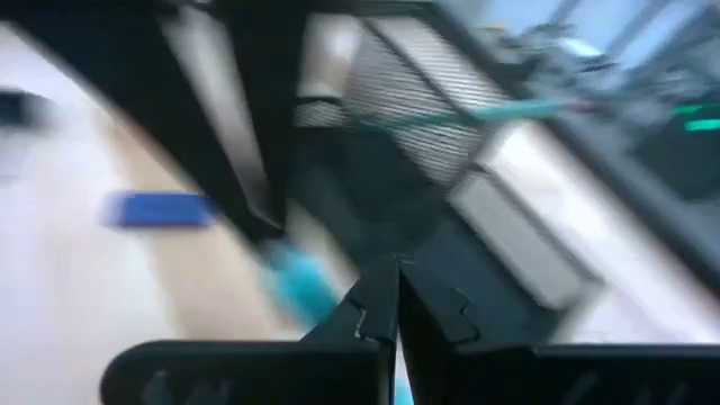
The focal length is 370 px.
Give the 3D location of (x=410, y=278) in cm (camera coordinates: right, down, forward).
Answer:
(1.2, 1.7, 8.6)

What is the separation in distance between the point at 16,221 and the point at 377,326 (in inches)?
8.18

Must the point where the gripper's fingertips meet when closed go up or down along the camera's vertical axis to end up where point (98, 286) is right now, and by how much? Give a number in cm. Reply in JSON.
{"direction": "down", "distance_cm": 2.1}

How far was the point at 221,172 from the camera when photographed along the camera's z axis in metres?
0.071

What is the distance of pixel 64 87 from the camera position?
0.762 feet

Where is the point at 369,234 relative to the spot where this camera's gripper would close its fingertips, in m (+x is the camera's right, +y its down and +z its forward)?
(-0.005, 0.002, 0.134)

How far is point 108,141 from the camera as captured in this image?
0.723ft

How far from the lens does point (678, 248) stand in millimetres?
343

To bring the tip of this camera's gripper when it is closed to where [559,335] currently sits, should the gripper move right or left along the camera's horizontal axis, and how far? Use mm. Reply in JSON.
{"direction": "right", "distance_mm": 127}

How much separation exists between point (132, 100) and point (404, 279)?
65 mm

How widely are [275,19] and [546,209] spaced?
324 millimetres

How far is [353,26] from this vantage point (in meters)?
0.404

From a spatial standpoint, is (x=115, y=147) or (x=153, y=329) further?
(x=115, y=147)

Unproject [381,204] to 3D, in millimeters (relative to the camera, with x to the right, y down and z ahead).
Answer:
(15, 0, 262)

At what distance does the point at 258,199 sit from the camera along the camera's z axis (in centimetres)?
7.8

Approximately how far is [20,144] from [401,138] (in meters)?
0.221

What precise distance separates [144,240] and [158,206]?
0.068 ft

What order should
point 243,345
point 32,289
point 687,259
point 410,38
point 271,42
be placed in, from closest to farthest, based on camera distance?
point 243,345
point 271,42
point 32,289
point 687,259
point 410,38

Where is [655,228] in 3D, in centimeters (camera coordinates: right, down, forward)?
(28.8, 2.4, 35.3)

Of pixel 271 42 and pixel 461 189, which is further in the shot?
pixel 461 189

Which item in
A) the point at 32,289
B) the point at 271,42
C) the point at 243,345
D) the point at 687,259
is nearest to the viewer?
the point at 243,345

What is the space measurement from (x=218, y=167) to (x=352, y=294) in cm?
3.7

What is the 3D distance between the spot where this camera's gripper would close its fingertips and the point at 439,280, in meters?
0.024

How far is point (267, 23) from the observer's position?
0.203ft

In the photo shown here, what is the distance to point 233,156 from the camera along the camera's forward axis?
0.231 feet

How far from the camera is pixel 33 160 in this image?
0.198 metres

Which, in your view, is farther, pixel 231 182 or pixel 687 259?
pixel 687 259
